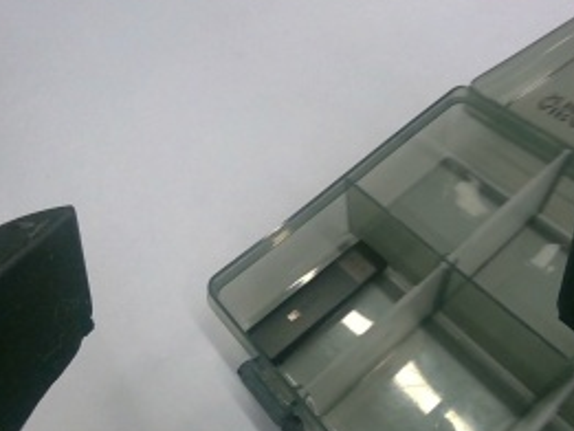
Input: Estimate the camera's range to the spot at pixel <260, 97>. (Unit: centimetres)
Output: 26.0
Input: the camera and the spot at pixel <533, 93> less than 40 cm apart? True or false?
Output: True.
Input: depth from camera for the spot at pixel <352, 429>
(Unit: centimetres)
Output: 16.6
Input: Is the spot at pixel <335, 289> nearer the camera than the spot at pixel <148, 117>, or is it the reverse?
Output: spot at pixel <335, 289>
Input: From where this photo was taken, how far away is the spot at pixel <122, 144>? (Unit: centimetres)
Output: 25.7
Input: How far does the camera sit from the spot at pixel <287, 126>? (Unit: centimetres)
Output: 24.5
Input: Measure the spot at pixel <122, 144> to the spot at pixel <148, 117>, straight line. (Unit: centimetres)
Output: 2.1
